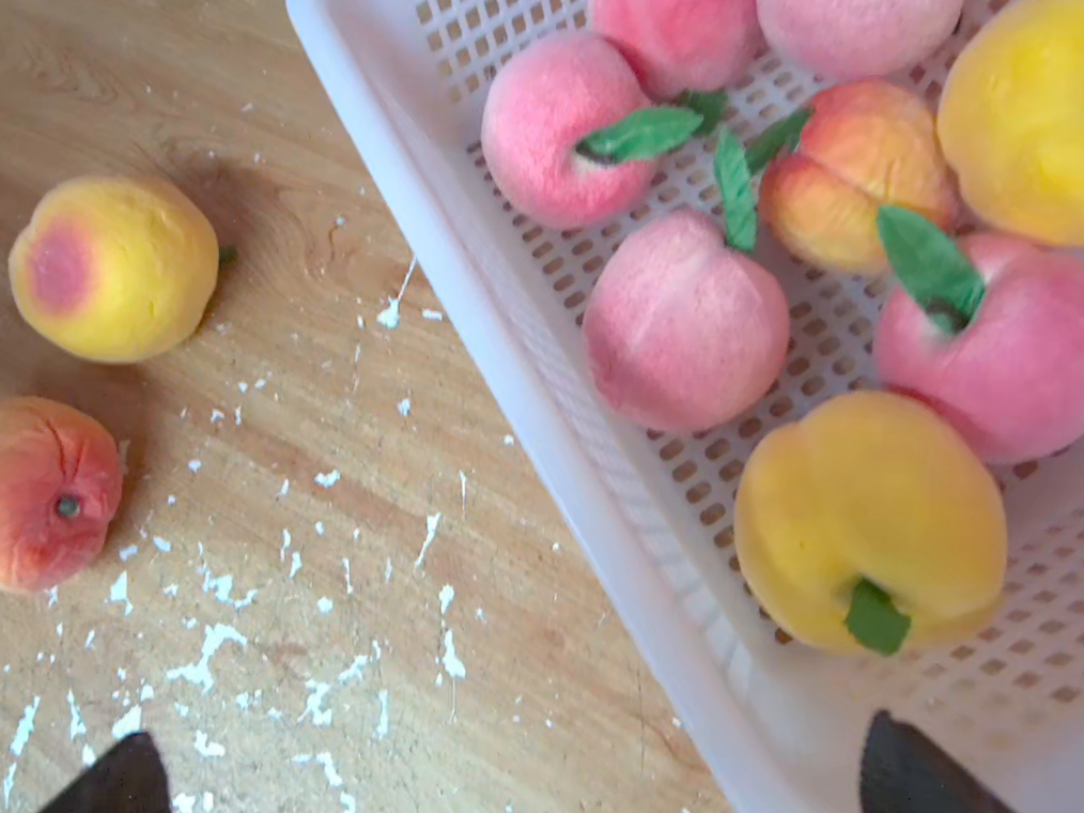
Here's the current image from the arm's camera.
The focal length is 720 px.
Input: Quick check: the pink peach at (x=684, y=321) wider than 0.1 metres?
Output: No
Input: I'm wondering how far the pink peach at (x=684, y=321) is from the yellow-orange peach at (x=15, y=503). Answer in a sentence.
Output: The distance of the yellow-orange peach at (x=15, y=503) from the pink peach at (x=684, y=321) is about 0.254 metres.
Input: distance from camera to the pink peach at (x=684, y=321)? Answer in a sentence.
Output: The distance from the camera to the pink peach at (x=684, y=321) is 0.245 metres.
